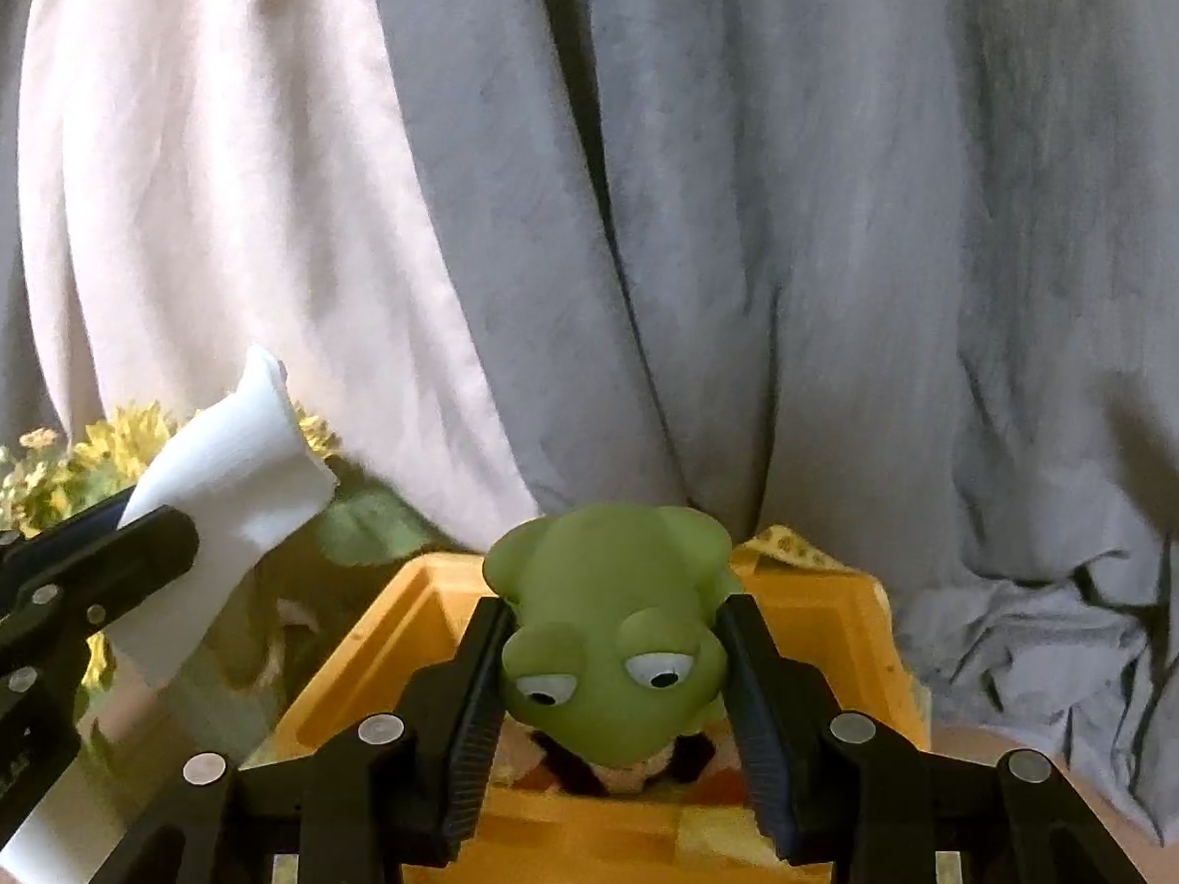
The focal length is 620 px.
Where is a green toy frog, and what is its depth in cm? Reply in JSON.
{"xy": [614, 639], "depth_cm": 8.7}
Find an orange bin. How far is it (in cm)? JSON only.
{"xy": [606, 881], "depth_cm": 26.8}
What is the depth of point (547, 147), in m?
0.297
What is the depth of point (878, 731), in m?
0.072
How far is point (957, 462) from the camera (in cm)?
40.2
